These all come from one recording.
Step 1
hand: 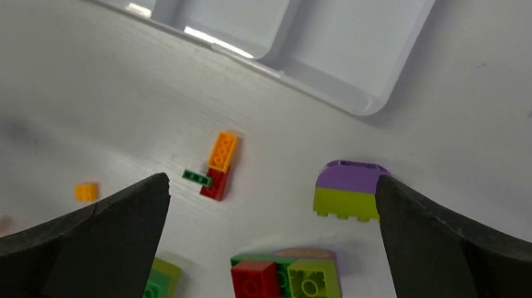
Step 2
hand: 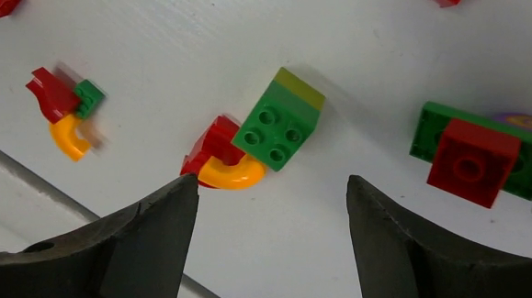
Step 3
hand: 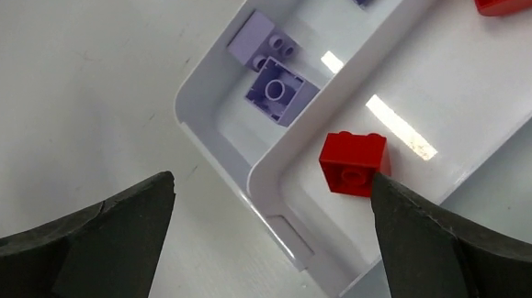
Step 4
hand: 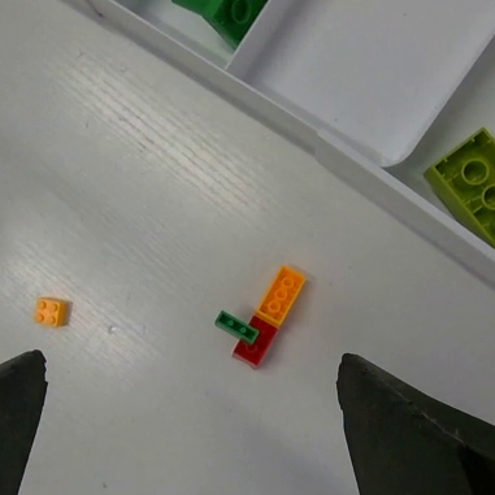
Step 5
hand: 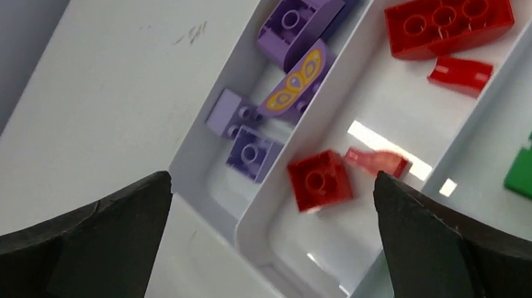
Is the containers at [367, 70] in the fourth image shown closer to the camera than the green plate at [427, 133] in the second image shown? no
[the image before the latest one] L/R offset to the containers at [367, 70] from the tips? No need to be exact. right by 0.09 meters
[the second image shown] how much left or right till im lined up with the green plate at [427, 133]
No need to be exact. right by 0.08 meters
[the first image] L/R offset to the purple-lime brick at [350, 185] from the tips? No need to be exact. right by 0.06 meters
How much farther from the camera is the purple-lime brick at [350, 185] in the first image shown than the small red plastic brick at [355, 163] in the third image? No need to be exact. 0.09 meters
